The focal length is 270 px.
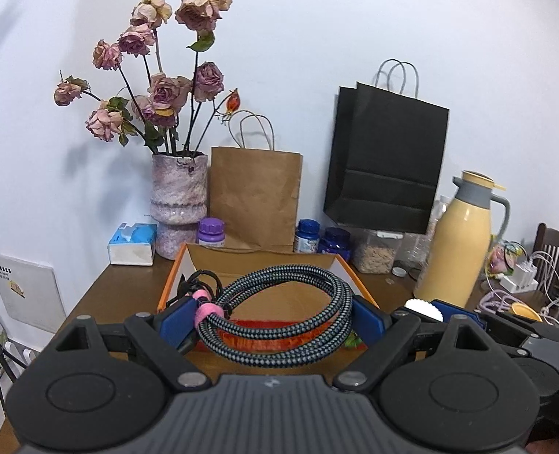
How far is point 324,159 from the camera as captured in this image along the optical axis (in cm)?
66.8

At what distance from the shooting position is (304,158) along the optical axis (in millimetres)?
664

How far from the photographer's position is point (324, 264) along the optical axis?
589mm

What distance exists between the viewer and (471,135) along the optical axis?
676 millimetres

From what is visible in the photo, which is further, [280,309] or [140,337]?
[280,309]

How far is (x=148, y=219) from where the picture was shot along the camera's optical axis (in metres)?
0.645

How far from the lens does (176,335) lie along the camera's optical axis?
0.372 feet

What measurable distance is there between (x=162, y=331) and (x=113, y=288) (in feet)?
1.462

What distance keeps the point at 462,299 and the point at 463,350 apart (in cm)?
57.6

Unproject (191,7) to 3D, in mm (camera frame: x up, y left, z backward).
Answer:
(294, 115, -262)

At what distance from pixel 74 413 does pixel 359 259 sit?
0.688 meters

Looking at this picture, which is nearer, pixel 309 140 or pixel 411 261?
pixel 309 140

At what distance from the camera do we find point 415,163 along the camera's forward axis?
0.576 meters

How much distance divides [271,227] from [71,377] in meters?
0.582

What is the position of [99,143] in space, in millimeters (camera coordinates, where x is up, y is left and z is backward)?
(224, 475, -585)

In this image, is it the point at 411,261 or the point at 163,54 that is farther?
the point at 411,261

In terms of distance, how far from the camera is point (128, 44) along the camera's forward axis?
306mm

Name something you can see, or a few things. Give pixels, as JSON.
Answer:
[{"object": "coiled braided cable", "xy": [286, 277]}, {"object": "yellow mug", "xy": [523, 310]}]
